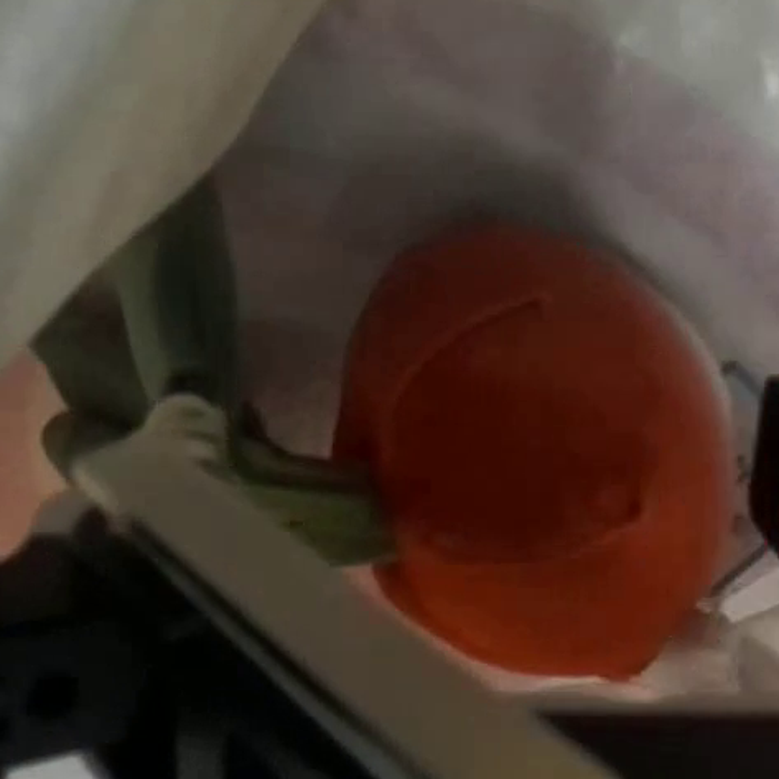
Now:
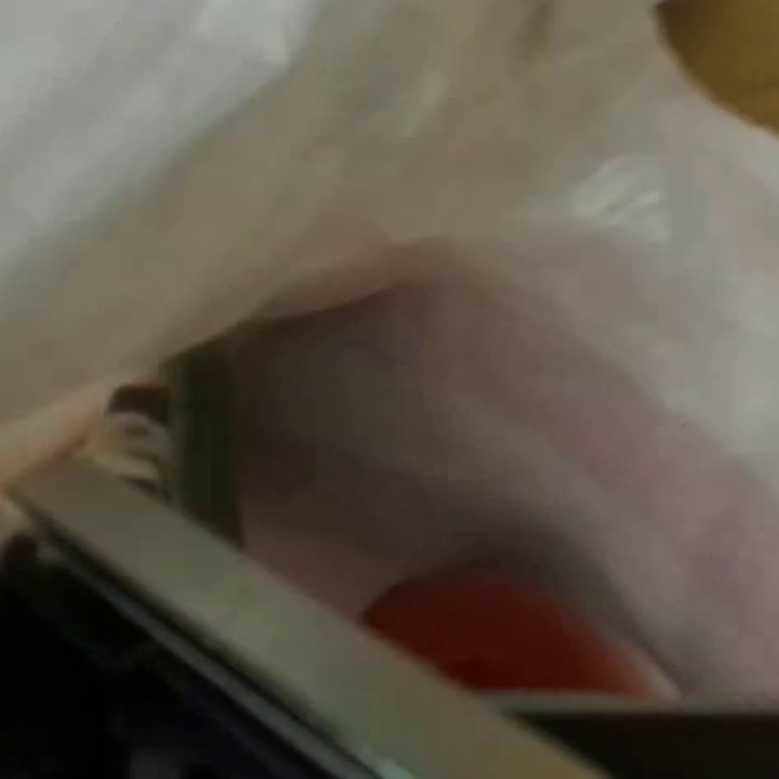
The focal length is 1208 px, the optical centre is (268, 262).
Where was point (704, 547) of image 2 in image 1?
[670, 177]
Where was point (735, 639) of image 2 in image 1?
[709, 255]
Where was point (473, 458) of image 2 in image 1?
[432, 136]
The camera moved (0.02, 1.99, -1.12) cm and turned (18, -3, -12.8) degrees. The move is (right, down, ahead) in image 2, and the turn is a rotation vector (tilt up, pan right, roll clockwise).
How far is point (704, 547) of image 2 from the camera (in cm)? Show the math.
Match in image 1: (670, 177)
Lens distortion: small
With the camera's turn undone = (670, 177) rotated by (-18, 3, 12.8) degrees = (725, 668)
Shift in y = 668 - 547 = 121 px
Pixels from centre = 668 - 262 = 406 px
Depth = (focal length · move down - pixels from centre · move ahead) / shift = (1208 · 1.99 - 406 · (-1.12)) / 121 = (2403.92 - (-454.72)) / 121 = 2858.64 / 121 = 23.6 cm
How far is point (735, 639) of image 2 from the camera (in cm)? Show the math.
Match in image 1: (709, 255)
Lens distortion: small
With the camera's turn undone = (709, 255) rotated by (-18, 3, 12.8) degrees = (758, 765)
Shift in y = 765 - 639 = 126 px
Pixels from centre = 765 - 262 = 503 px
Depth = (focal length · move down - pixels from centre · move ahead) / shift = (1208 · 1.99 - 503 · (-1.12)) / 126 = (2403.92 - (-563.36)) / 126 = 2967.28 / 126 = 23.5 cm
